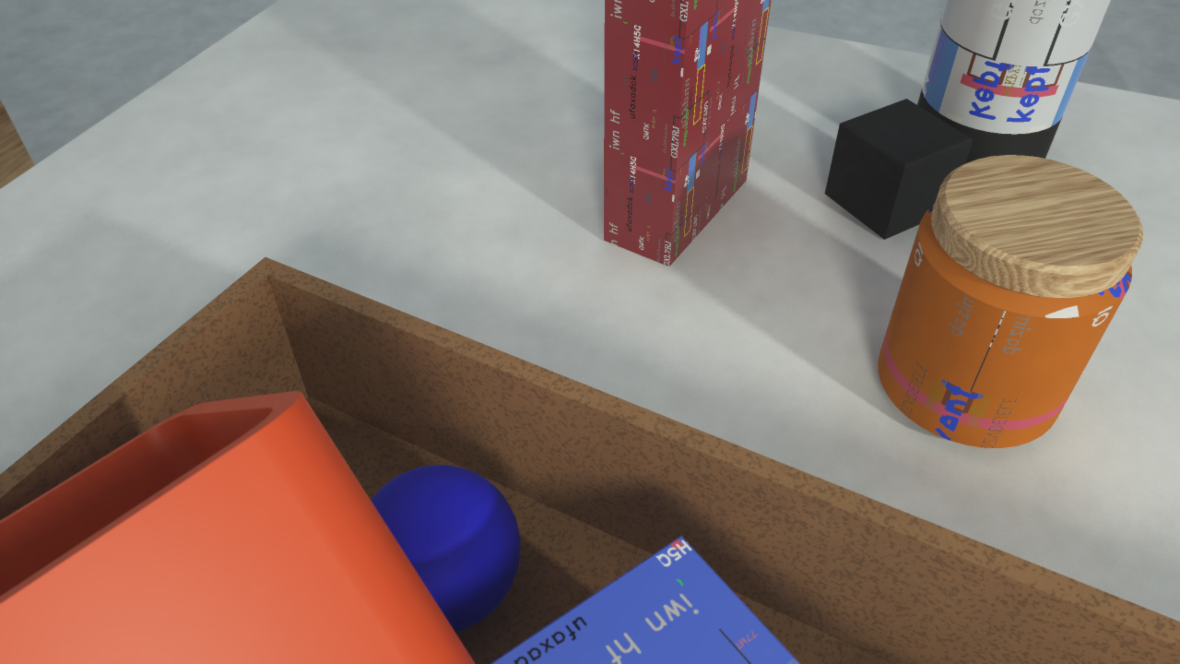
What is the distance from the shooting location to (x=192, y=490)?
16.6cm

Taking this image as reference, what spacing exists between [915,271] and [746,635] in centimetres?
17.9

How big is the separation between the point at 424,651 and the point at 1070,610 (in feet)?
0.60

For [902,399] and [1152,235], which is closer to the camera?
[902,399]

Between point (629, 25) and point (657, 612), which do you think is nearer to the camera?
point (657, 612)

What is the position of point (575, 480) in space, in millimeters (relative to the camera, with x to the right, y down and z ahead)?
(-5, 55, 341)

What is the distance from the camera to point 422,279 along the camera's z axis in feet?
1.53

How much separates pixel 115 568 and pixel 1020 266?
0.29 meters

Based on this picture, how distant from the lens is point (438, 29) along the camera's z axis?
0.66m

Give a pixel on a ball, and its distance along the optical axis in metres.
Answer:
[454,538], 0.293 metres

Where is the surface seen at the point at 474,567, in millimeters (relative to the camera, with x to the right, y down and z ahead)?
(-37, 76, 294)

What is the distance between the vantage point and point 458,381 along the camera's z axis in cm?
33.7

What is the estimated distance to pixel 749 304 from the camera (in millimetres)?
451

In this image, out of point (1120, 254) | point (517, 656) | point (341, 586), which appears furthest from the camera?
point (1120, 254)

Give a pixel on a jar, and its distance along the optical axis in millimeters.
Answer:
(1007, 298), 329 millimeters

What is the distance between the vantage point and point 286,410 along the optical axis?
18.0cm

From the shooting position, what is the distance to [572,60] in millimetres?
626

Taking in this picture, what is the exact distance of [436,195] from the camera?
0.52m

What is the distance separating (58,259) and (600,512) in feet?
1.08
